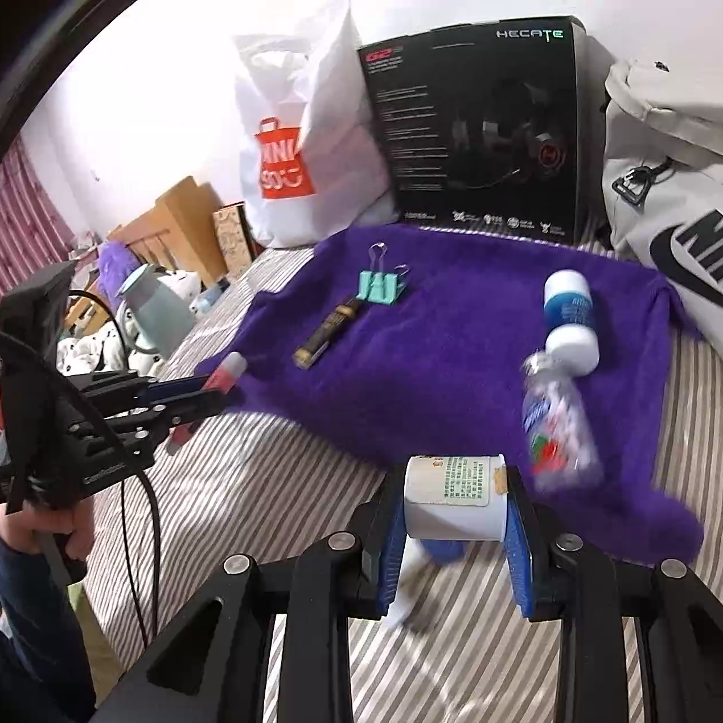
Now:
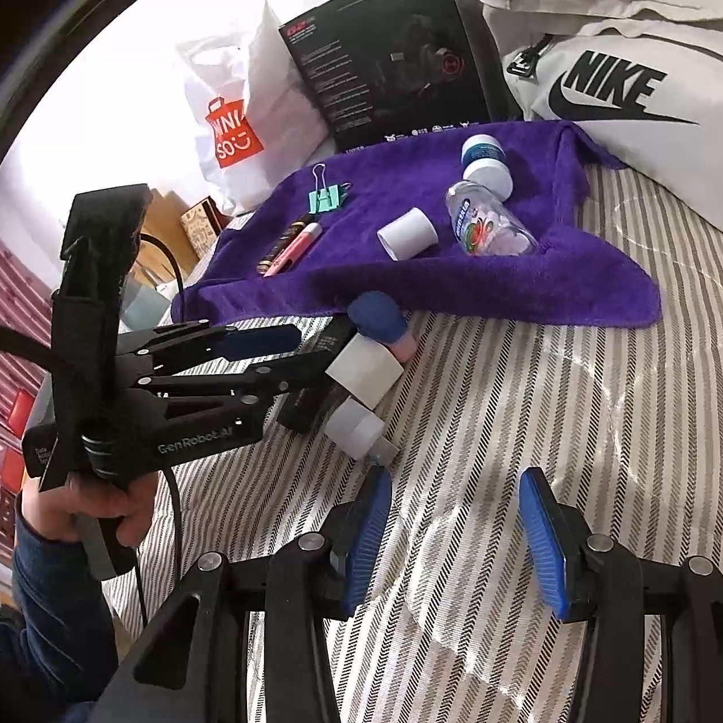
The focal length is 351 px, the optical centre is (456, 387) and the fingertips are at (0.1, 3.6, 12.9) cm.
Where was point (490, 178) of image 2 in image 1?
[574, 355]
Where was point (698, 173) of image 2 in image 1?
out of view
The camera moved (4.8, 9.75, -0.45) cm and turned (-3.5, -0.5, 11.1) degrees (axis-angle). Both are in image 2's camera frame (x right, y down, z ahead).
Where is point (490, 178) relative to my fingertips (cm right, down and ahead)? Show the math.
Match in image 1: (574, 355)
Lens distortion: too large to triangulate
Estimated depth ≈ 21.4 cm
Right of the camera ≈ 2.4 cm
Down from the camera ≈ -14.6 cm
From the fingertips = (right, down, depth) − fingertips = (2.4, -14.6, 21.4) − (0.1, 3.6, 12.9) = (2.3, -18.2, 8.5) cm
Between the fingers? no
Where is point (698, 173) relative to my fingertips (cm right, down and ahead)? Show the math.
Match in image 1: out of view, so can't triangulate
Estimated depth ≈ 15.7 cm
Right of the camera ≈ 15.9 cm
Down from the camera ≈ -14.0 cm
From the fingertips = (right, down, depth) − fingertips = (15.9, -14.0, 15.7) − (0.1, 3.6, 12.9) = (15.8, -17.6, 2.8) cm
Between the fingers? no
